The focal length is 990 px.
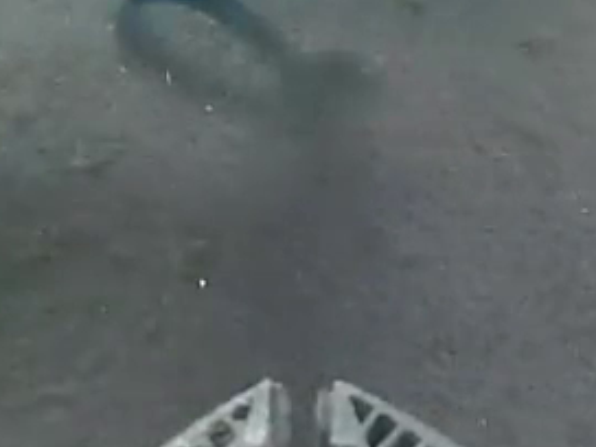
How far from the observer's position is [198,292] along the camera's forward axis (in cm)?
24.9

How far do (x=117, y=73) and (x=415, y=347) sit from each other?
0.404 feet

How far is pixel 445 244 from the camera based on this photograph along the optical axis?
0.265 metres

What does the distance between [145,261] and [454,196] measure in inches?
3.42

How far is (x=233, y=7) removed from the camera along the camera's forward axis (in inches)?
12.75

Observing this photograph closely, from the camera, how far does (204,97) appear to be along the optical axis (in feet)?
0.969

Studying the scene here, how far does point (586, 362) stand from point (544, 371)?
0.038 feet

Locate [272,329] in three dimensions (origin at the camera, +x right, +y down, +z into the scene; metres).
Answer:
(-0.006, 0.026, 0.243)

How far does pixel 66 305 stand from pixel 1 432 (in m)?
0.036

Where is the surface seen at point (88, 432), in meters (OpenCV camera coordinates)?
(-0.046, 0.047, 0.222)

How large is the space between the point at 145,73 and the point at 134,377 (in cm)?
10.4

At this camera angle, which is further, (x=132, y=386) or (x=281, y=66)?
(x=281, y=66)

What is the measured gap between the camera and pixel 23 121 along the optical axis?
283 millimetres

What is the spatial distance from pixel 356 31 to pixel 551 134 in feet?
0.234

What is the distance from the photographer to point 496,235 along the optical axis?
0.268 metres

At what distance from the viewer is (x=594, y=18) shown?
1.100ft

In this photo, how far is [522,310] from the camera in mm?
252

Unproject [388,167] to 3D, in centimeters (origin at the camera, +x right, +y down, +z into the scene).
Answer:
(2.6, -1.6, 28.2)

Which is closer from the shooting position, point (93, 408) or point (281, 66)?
point (93, 408)

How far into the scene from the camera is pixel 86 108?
289 millimetres

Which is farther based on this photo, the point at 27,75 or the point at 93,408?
the point at 27,75
